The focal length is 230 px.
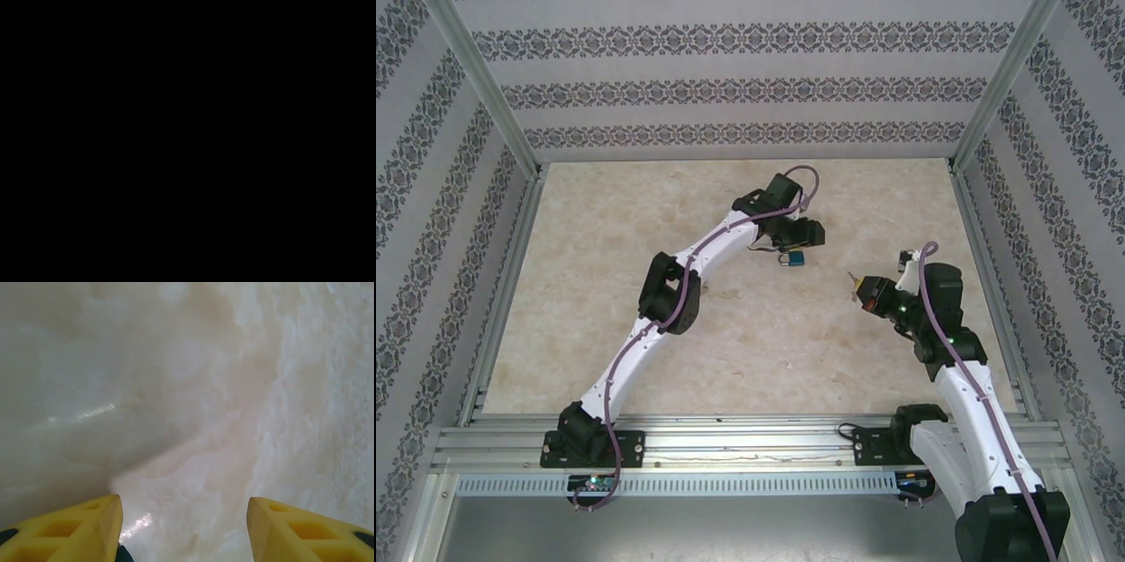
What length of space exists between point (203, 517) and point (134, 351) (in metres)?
0.096

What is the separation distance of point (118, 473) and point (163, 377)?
0.047 metres

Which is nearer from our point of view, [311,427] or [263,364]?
[263,364]

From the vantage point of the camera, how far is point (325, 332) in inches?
8.04

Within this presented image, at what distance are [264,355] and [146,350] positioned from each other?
88 millimetres

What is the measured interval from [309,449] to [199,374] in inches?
5.75

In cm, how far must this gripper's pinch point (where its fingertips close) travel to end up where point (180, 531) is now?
3.6

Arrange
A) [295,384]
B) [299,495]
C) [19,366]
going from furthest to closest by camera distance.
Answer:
[299,495]
[295,384]
[19,366]

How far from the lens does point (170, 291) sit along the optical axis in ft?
0.340

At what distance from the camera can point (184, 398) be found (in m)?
0.115

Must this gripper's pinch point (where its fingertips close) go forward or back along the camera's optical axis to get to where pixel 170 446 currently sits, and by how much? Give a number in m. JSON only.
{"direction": "forward", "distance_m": 0.018}

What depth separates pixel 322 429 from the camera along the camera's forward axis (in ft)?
0.721

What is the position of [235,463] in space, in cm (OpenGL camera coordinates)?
(3.2, -2.5, -14.4)

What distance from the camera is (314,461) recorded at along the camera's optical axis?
8.51 inches

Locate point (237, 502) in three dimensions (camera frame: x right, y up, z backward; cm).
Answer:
(3.5, -5.1, -14.9)

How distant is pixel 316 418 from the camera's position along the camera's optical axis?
0.210 meters

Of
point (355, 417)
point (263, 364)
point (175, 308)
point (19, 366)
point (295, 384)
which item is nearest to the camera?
point (19, 366)

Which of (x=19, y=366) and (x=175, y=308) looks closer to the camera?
(x=19, y=366)

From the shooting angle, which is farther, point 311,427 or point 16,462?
point 311,427

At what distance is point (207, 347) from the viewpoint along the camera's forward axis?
0.394ft

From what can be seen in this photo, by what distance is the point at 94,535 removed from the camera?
67 mm

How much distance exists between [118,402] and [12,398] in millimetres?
35

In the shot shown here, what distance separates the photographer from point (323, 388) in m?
0.214

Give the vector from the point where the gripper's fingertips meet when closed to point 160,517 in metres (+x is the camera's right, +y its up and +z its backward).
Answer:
(-0.012, -0.012, -0.019)

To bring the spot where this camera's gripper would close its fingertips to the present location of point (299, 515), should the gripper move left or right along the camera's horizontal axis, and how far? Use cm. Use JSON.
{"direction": "right", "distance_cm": 3.7}

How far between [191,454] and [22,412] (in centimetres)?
7.6

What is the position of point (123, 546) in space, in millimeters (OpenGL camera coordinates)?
(-26, -54, -101)
